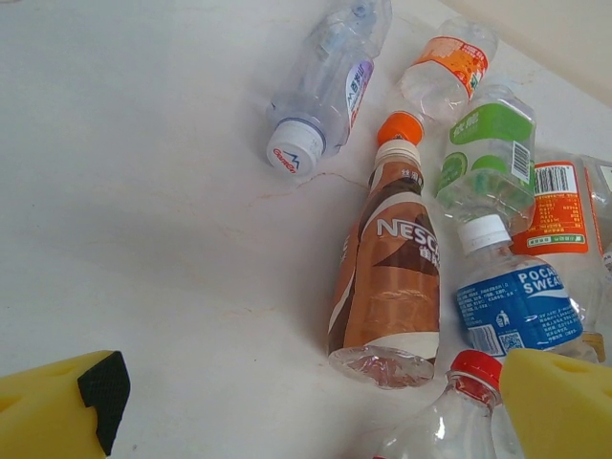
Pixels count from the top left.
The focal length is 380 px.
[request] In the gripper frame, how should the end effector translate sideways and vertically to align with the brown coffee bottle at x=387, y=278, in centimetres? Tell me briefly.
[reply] Go 3.8 centimetres to the right and 3.2 centimetres down.
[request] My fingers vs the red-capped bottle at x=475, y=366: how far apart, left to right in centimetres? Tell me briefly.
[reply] Around 9.3 centimetres to the right.
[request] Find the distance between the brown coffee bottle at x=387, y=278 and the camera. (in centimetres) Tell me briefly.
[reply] The depth is 18.8 centimetres.
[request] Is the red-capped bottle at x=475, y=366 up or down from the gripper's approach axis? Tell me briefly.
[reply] Move down.
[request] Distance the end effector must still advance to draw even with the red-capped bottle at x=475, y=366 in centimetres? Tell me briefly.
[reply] Looks like 8.7 centimetres.
